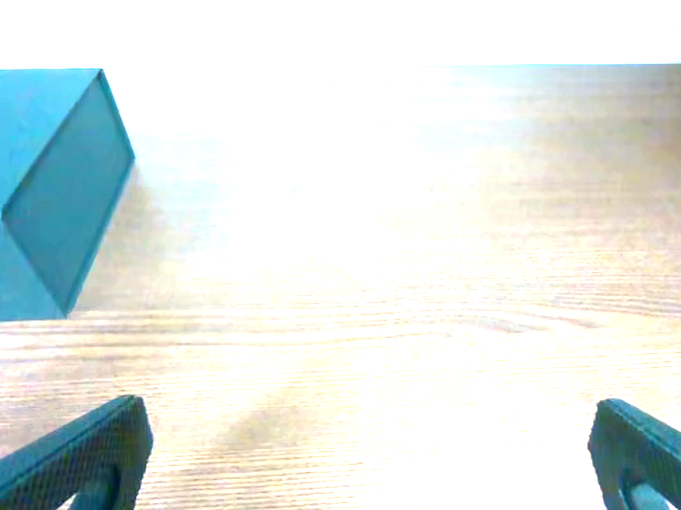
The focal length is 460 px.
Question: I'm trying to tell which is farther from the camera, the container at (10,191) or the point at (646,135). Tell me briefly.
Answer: Probably the point at (646,135).

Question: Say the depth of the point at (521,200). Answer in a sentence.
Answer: It's roughly 378 mm from the lens.

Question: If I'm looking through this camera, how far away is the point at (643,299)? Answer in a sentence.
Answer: I'd estimate 298 mm.

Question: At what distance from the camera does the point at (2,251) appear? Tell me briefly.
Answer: 252 mm or so.

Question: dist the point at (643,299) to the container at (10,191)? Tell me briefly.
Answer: Around 385 mm.

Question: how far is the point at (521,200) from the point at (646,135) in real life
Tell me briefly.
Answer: About 202 mm.

